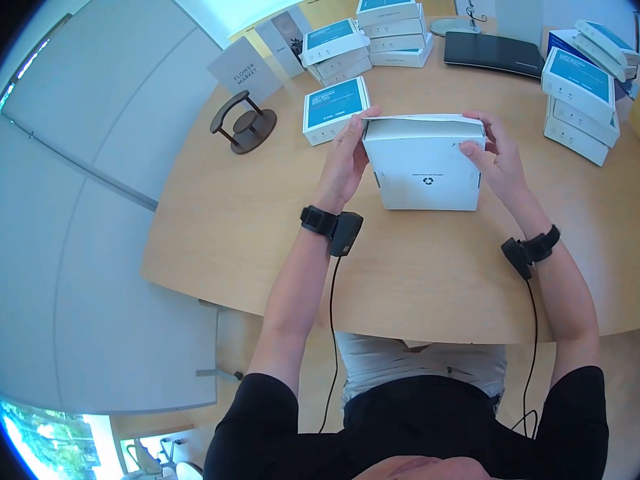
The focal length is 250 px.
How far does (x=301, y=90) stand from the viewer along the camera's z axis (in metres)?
0.754

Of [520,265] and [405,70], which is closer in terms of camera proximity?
[520,265]

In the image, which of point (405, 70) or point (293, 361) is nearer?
point (293, 361)

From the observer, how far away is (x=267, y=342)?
1.171 ft

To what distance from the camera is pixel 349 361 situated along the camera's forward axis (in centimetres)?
60.9

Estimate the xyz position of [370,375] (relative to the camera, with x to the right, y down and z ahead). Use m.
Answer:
(0.128, 0.355, 0.570)

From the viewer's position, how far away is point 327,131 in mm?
567

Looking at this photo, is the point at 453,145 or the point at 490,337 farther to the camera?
the point at 490,337

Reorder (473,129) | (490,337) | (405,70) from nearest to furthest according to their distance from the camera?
(473,129) < (490,337) < (405,70)

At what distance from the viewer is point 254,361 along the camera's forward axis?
13.16 inches

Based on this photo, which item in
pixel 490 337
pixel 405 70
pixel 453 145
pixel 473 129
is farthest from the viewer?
pixel 405 70

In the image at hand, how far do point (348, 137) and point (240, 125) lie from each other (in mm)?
548

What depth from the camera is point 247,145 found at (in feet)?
2.452

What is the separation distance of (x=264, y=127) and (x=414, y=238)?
23.62 inches

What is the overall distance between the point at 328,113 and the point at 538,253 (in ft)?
1.798

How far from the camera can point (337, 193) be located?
0.371m

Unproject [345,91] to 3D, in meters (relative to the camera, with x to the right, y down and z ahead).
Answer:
(0.060, -0.393, 0.567)

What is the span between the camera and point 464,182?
336 mm

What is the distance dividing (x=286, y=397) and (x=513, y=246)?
1.342 feet

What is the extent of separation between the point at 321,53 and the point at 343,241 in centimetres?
56.2

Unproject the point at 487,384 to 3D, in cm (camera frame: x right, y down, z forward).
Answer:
(38.0, 33.4, 39.9)

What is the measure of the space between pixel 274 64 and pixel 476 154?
2.558 feet

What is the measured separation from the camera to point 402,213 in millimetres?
445
